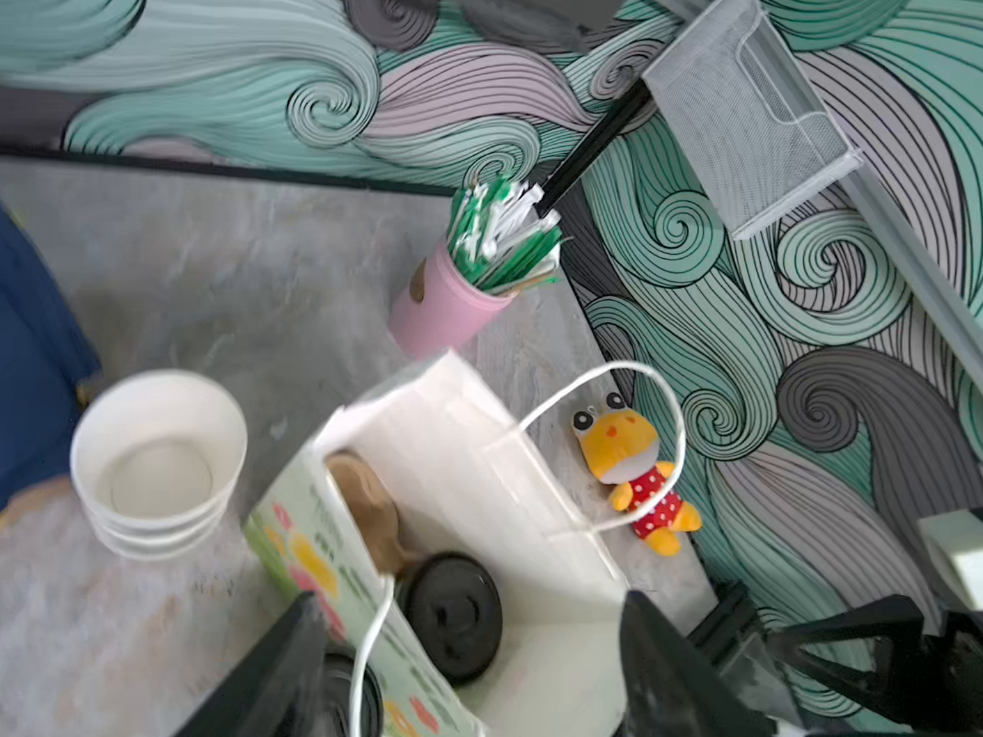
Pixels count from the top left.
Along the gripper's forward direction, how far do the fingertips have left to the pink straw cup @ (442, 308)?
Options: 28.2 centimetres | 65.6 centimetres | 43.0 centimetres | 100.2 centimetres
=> 43.0 centimetres
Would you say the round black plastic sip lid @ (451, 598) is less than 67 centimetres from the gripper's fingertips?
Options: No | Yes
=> Yes
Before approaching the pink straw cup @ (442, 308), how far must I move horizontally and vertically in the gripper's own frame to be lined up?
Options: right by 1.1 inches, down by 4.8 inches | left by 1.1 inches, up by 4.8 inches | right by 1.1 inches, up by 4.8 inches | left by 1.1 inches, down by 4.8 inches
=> left by 1.1 inches, down by 4.8 inches
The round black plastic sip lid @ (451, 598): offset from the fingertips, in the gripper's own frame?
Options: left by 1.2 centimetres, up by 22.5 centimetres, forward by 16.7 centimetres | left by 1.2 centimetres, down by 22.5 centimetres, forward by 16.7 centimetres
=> left by 1.2 centimetres, down by 22.5 centimetres, forward by 16.7 centimetres
